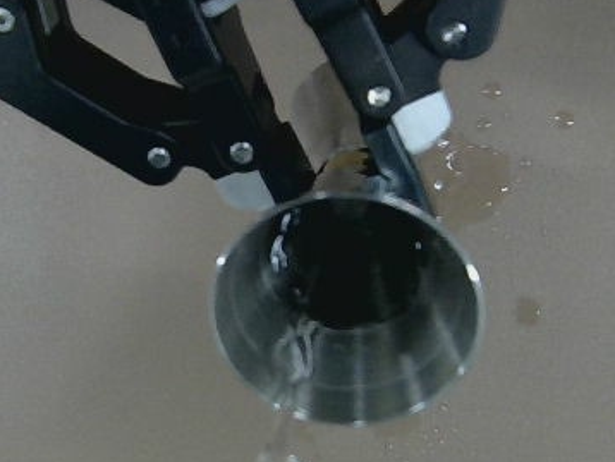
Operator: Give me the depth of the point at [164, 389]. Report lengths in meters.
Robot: 0.395 meters
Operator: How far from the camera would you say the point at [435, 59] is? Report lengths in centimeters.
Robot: 16.7 centimeters
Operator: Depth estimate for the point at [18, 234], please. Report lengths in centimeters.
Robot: 37.6 centimeters
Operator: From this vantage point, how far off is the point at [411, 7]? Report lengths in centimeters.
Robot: 16.7 centimeters
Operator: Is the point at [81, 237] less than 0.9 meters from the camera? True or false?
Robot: true
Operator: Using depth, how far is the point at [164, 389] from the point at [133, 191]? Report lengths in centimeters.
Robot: 10.3 centimeters
